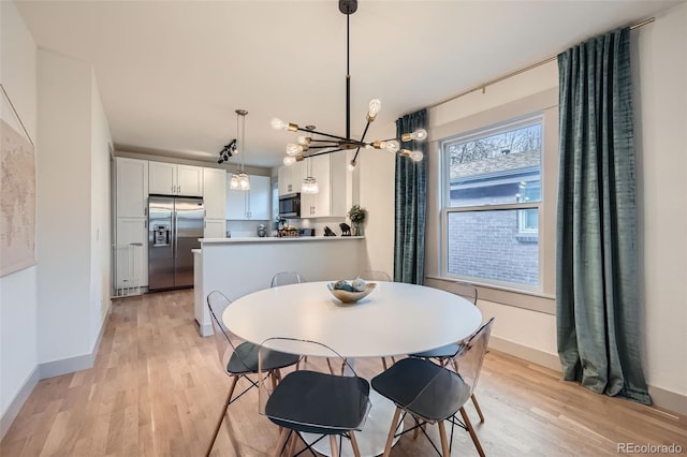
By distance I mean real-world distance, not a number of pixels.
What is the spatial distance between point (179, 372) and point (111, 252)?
3401mm

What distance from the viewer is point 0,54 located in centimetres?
170

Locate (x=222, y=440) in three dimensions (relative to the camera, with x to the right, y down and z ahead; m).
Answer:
(-0.67, 1.18, 1.69)

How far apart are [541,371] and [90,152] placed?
13.5 feet

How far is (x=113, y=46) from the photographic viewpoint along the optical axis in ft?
7.45

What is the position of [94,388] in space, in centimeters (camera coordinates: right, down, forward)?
(-181, 117, 221)

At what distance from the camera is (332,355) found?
1095 millimetres

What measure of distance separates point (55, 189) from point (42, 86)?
0.79 meters

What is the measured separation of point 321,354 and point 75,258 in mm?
2493

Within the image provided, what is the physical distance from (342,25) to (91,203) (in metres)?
2.46

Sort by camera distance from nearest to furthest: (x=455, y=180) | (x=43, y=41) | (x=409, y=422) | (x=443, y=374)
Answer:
(x=443, y=374) < (x=409, y=422) < (x=43, y=41) < (x=455, y=180)

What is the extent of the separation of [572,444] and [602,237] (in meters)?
1.34

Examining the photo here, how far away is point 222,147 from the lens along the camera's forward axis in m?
5.19

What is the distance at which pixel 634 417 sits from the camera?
1.86m

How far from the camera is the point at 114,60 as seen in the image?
8.07 feet

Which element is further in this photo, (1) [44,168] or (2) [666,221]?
(1) [44,168]

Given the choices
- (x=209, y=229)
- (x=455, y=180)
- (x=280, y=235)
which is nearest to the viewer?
(x=455, y=180)

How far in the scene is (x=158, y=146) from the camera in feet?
16.9

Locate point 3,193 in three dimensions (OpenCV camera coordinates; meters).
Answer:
(-1.82, -0.19, 1.62)

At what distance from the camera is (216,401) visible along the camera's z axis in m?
2.07

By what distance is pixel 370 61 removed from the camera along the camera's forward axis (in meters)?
2.47

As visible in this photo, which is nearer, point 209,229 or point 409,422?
point 409,422

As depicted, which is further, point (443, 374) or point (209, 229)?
point (209, 229)
